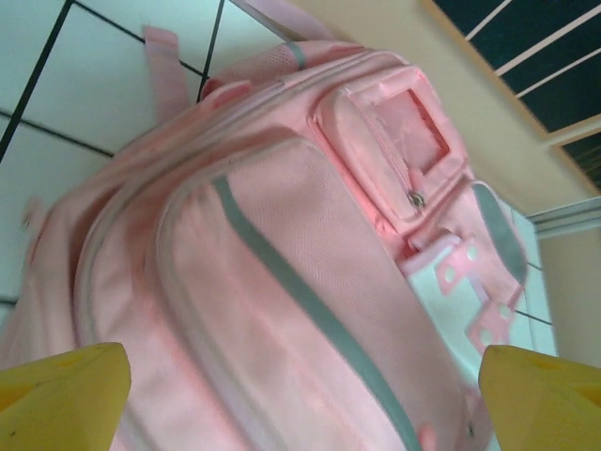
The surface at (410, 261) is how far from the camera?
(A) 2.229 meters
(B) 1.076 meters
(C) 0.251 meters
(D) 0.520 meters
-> (C)
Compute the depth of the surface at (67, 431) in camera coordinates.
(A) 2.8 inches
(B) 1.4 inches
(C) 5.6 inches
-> (A)
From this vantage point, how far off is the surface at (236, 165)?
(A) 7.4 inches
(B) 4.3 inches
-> (A)
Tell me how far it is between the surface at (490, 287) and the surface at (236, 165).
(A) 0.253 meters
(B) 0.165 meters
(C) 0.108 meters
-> (A)
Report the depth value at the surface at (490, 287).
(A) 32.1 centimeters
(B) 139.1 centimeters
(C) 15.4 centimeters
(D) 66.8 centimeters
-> (A)
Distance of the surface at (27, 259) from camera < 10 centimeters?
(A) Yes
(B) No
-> (B)
